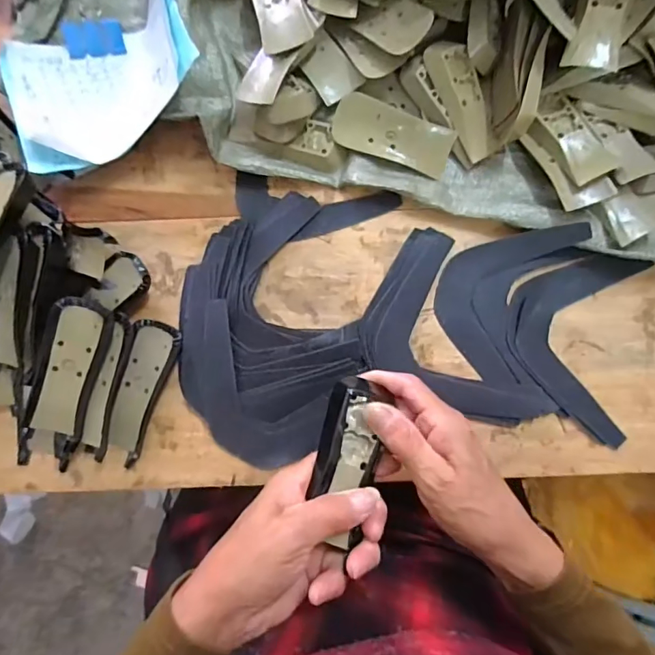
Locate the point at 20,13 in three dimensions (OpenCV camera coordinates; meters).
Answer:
(-0.291, -0.297, 0.428)

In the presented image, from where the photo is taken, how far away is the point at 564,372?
393 mm

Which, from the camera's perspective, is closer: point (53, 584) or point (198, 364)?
point (198, 364)

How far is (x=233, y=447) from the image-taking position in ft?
1.26

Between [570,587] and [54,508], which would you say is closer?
[570,587]

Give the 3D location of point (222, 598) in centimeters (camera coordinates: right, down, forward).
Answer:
(-5.6, 14.6, 25.0)

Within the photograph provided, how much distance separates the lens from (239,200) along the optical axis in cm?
41.8

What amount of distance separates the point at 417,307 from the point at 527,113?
0.590 ft

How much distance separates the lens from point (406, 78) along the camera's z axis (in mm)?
408

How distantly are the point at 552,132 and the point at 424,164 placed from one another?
11.1 cm

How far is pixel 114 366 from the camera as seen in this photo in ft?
1.22

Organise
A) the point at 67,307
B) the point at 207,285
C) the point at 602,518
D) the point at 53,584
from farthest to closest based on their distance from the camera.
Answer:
the point at 53,584
the point at 602,518
the point at 207,285
the point at 67,307

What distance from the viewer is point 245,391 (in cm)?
38.5

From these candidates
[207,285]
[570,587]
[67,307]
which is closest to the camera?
[570,587]

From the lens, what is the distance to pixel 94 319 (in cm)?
36.0

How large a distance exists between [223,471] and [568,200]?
36.4cm

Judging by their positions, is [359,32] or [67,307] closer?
[67,307]

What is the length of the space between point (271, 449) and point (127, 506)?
83.2 cm

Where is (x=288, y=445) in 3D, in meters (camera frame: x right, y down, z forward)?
(-0.033, 0.098, 0.385)

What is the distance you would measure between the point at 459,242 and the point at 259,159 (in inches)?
7.69

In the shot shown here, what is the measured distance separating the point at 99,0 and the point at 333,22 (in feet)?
0.78

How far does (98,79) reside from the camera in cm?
42.7

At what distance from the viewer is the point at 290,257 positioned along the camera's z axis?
0.41 m
